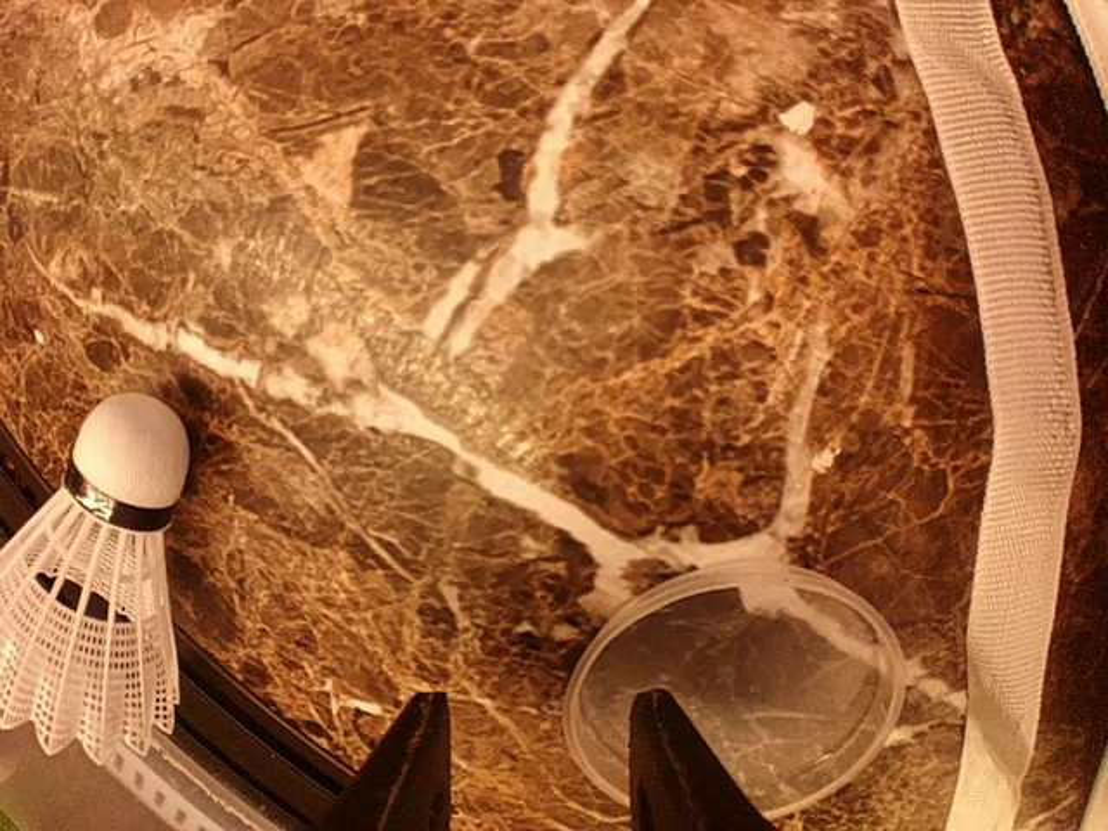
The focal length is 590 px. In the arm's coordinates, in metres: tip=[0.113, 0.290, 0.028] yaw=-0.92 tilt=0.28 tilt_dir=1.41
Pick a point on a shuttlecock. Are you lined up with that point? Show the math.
Shuttlecock: pixel (87, 624)
Spot straight below the gripper: (558, 659)
Offset right in the picture ≈ -0.095 m
Offset up in the picture ≈ 0.008 m
Picture right, in the arm's axes = (cos(yaw), sin(yaw)) = (cos(-0.92), sin(-0.92)) = (0.606, -0.796)
Picture up, in the arm's axes = (-sin(yaw), cos(yaw)) = (0.796, 0.606)
Move = offset right × picture right + offset up × picture up = -0.095 × (0.606, -0.796) + 0.008 × (0.796, 0.606) = (-0.051, 0.080) m
Goal = tip + move = (0.113, 0.290) + (-0.051, 0.080) = (0.062, 0.370) m
Distance to move = √((-0.051)² + 0.080²) = 0.095 m
Lined up (within 0.02 m)? 0.095 ≥ 0.02, so no
